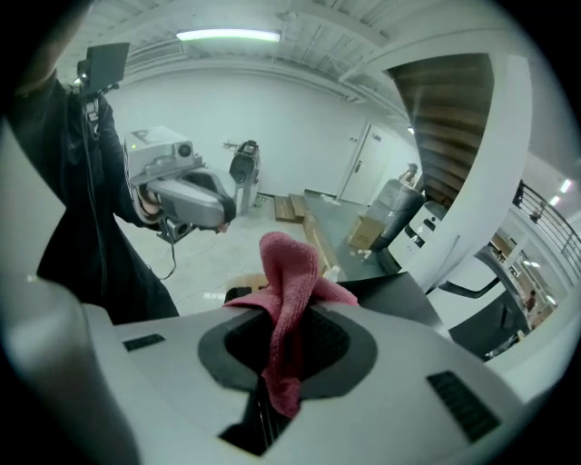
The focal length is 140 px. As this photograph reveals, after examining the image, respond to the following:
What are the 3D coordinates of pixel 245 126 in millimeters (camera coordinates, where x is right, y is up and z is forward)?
(-867, 2084, 2338)

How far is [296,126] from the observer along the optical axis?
2.466m

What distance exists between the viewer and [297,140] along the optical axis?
264.4 cm

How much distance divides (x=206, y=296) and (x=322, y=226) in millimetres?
1978

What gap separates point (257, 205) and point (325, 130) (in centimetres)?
223.8

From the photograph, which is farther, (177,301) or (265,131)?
(265,131)

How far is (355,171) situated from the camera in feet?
10.470

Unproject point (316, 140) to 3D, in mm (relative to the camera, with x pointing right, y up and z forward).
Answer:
(618, 1956, 2676)

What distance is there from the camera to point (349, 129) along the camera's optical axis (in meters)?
2.554

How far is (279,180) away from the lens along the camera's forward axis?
3.148 m

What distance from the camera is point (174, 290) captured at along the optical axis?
3.814 feet

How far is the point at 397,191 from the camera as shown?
1747 mm

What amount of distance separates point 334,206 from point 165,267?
133.26 inches

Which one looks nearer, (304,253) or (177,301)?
(304,253)

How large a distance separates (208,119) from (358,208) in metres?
4.167

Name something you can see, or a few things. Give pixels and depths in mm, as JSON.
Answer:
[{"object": "cloth", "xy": [288, 272], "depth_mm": 96}]

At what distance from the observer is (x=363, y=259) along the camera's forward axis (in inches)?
72.39

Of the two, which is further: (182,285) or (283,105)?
(283,105)
